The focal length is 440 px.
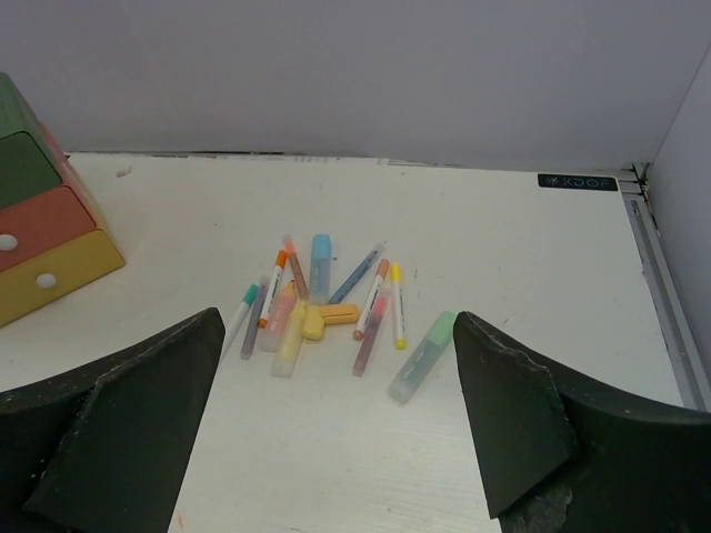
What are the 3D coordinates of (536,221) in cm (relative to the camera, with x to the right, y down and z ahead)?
(25.0, -7.2, 60.1)

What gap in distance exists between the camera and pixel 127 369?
3.61 inches

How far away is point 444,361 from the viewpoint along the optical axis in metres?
0.47

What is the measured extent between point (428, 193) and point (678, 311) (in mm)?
351

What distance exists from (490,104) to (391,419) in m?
0.48

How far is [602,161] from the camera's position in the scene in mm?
680

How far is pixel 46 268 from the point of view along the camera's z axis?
555mm

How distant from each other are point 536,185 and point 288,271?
0.39m

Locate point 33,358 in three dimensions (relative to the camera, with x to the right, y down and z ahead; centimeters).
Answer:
(-40.0, 10.5, 53.5)

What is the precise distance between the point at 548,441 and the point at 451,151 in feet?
2.29

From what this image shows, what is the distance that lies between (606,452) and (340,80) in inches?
27.32

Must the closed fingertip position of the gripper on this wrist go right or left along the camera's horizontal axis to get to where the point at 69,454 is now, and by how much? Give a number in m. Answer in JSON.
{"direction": "left", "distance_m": 0.041}

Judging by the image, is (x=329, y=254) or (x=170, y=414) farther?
(x=329, y=254)

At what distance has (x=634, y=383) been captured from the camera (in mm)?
437

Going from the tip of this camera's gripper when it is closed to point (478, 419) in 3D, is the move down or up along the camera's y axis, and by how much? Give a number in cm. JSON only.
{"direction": "down", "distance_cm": 2.5}

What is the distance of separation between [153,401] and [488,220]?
0.57m

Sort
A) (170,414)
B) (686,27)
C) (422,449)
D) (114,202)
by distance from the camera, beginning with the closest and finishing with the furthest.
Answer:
1. (170,414)
2. (422,449)
3. (686,27)
4. (114,202)

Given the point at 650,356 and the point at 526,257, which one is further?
the point at 526,257

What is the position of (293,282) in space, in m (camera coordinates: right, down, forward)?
(-0.080, 0.012, 0.564)

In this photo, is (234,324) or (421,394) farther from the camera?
(234,324)

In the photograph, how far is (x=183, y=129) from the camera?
810 millimetres

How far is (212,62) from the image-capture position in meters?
0.69

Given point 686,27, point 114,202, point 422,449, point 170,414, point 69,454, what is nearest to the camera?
point 69,454

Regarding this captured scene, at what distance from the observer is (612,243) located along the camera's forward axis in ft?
1.84

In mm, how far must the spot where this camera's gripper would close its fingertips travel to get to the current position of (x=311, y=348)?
363

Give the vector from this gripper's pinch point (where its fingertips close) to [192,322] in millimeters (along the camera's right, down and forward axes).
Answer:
(-42, -2, -21)

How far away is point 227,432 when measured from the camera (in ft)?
1.47
